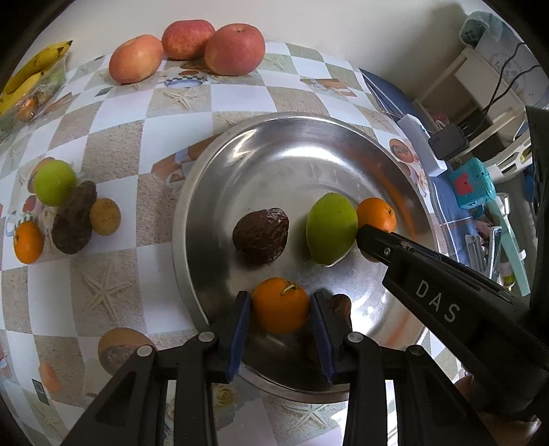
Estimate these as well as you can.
camera distance: the spot at pixel 339,292 less than the spot at pixel 330,238? Yes or no?
no

How much more distant than the spot at pixel 323,157 is the spot at pixel 368,122?
40 mm

Calculate the distance from the spot at pixel 164,147 to the spot at pixel 339,292.
186 mm

Check whether the distance from the camera to the spot at pixel 164,147 is below 90 mm. Yes or no?
no

What's the camera's distance to the spot at pixel 102,222?
102 mm

So how far is the spot at pixel 102,222 from the spot at pixel 330,238?
153 mm

Give me the range from the camera to the spot at pixel 307,416.
121 mm

